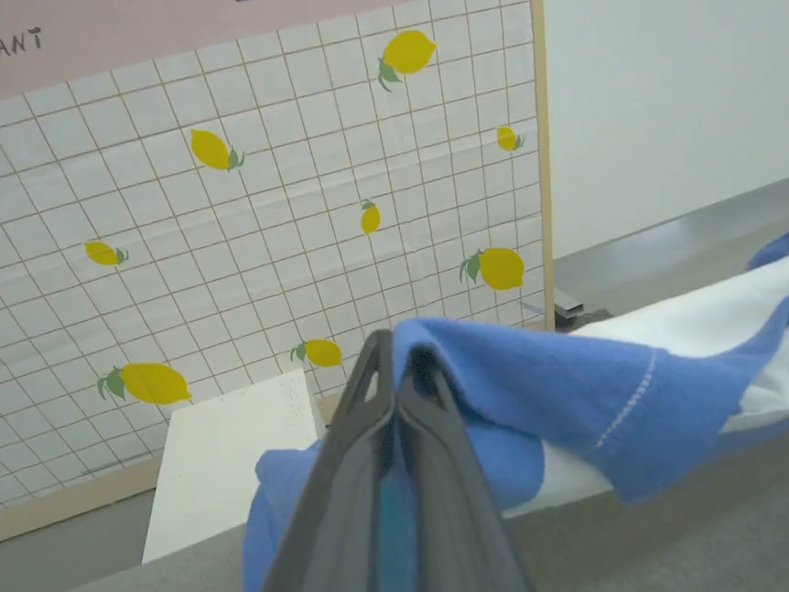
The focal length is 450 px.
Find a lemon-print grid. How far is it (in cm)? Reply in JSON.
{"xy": [73, 149], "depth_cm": 51.9}
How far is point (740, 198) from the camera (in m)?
1.189
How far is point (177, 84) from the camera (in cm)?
52.1
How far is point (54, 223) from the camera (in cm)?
54.6
